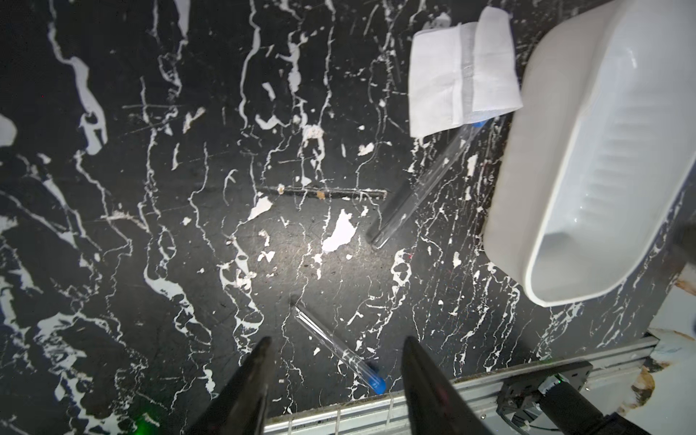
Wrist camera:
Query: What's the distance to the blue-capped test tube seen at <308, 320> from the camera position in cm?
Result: about 24.8 cm
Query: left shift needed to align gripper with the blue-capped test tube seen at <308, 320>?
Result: yes
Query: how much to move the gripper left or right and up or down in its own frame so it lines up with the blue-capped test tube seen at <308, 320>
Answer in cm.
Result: left 3.2 cm and down 11.6 cm
